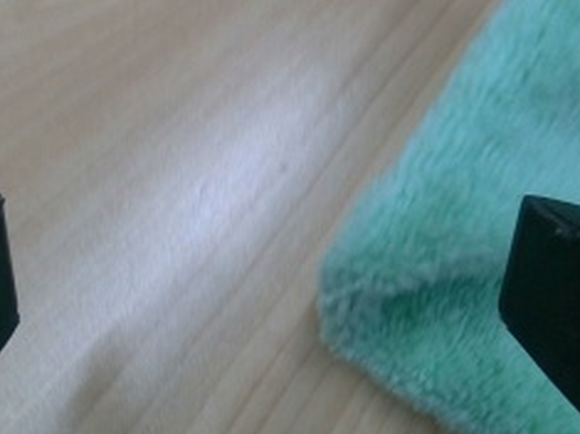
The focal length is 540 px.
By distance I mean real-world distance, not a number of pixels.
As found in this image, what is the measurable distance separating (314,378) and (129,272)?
2.26 inches

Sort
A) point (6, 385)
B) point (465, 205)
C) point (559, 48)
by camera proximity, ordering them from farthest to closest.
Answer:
point (559, 48)
point (465, 205)
point (6, 385)

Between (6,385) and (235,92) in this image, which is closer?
(6,385)

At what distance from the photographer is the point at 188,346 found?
139 millimetres

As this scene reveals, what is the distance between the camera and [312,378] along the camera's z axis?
0.464ft

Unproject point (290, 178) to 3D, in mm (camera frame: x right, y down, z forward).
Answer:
(0, -11, 163)

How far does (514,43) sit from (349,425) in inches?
5.60

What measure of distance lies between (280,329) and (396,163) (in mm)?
62

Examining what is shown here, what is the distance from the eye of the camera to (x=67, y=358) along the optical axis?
0.132m

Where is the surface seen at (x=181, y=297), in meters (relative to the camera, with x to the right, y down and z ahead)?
(-0.030, 0.022, 0.144)

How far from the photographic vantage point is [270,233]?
0.155 m

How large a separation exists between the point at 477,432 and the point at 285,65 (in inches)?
4.82

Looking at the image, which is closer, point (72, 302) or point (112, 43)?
point (72, 302)

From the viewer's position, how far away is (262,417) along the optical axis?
13.5 cm

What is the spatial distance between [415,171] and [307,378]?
6.9 cm

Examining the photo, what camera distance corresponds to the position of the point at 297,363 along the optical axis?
0.466ft

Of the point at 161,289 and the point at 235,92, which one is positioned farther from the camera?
the point at 235,92

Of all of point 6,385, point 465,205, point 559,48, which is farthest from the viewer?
point 559,48

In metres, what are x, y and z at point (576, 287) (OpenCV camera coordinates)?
(0.041, 0.010, 0.083)

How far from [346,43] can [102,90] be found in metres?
0.084

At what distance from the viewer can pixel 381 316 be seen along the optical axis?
0.471ft

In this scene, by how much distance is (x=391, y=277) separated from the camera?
0.143m

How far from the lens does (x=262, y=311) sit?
0.146 m
